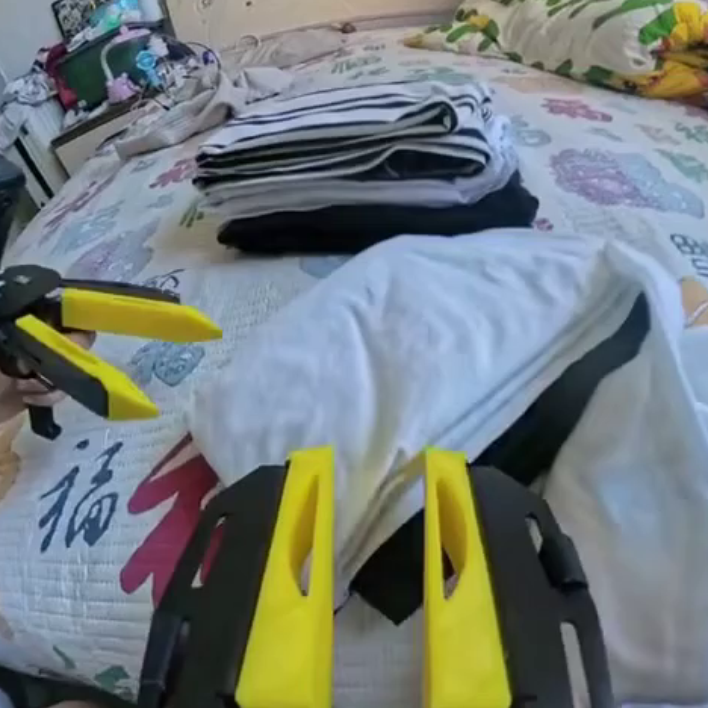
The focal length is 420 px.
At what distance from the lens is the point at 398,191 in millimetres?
334

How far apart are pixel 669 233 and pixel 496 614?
1.300 ft

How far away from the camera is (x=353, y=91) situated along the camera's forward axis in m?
0.381

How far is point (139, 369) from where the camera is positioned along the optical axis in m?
0.325

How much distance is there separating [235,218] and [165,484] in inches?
9.88

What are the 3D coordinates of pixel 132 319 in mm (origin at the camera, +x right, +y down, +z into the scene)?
(-137, -26, 249)

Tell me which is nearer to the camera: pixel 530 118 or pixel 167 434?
pixel 167 434

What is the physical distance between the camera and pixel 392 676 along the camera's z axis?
0.160 metres

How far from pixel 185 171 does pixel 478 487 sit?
2.258ft

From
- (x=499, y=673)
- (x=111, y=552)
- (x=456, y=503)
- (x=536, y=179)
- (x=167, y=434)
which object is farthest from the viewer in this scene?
(x=536, y=179)

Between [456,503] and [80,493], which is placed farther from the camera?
[80,493]

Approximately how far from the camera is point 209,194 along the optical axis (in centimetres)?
38.9

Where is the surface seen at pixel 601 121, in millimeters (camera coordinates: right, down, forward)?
(341, -356, 519)

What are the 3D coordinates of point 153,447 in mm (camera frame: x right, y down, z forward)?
(-138, 57, 268)

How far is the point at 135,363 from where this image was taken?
0.332 metres

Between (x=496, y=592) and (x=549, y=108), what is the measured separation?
2.317 ft

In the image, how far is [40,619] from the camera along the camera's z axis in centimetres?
20.7

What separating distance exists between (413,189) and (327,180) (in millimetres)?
70

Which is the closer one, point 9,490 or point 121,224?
point 9,490

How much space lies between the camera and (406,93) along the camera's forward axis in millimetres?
344

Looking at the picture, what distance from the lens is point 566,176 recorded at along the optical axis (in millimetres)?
406

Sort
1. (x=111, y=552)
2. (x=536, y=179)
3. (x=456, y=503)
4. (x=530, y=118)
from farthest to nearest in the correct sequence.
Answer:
(x=530, y=118)
(x=536, y=179)
(x=111, y=552)
(x=456, y=503)

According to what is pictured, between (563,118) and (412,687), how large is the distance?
68.0 cm
